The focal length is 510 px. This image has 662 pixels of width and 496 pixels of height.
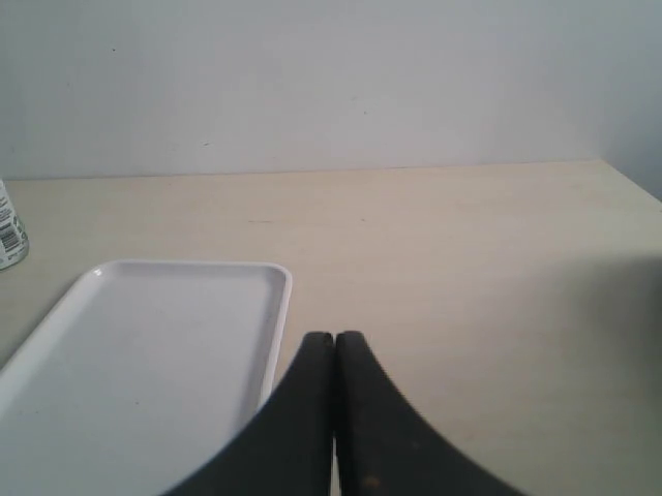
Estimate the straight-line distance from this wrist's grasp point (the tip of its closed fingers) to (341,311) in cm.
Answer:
31.7

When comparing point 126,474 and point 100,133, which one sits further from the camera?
point 100,133

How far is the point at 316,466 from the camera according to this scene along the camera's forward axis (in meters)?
0.07

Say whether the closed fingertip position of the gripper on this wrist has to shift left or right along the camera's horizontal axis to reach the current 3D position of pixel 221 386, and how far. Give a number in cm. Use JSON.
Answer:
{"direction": "left", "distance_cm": 7.7}

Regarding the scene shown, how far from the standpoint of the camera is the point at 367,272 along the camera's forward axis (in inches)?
19.04

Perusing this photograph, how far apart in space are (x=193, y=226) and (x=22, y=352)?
21.8 centimetres

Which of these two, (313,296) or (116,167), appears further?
(116,167)

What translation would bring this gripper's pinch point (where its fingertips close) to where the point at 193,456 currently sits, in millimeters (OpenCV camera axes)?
(-84, 106, 195)

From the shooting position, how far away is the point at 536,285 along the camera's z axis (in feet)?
1.52

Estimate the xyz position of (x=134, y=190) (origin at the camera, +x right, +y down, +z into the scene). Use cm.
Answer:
(-24.6, -4.8, 64.8)

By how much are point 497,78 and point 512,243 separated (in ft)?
0.75

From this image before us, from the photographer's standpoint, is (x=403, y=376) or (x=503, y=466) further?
(x=403, y=376)

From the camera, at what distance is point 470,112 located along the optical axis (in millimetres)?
655

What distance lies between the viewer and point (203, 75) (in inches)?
24.20

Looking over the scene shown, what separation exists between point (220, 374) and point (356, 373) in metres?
0.30

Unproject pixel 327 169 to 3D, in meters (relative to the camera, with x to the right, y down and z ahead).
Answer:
(-0.003, -0.080, 0.693)

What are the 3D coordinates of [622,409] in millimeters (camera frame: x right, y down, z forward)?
(195, 121, 343)

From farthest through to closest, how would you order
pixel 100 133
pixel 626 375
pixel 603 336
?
pixel 100 133
pixel 603 336
pixel 626 375

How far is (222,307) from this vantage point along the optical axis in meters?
0.44

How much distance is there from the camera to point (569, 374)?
0.37 m

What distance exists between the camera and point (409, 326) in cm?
41.8

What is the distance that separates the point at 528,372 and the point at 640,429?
0.244ft

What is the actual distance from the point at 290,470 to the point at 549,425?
320 millimetres

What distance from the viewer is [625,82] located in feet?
2.11

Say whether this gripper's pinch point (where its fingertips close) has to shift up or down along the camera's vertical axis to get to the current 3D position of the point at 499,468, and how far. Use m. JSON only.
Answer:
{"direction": "down", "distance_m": 0.109}

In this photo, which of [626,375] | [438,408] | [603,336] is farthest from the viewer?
[603,336]

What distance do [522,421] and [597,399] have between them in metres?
0.06
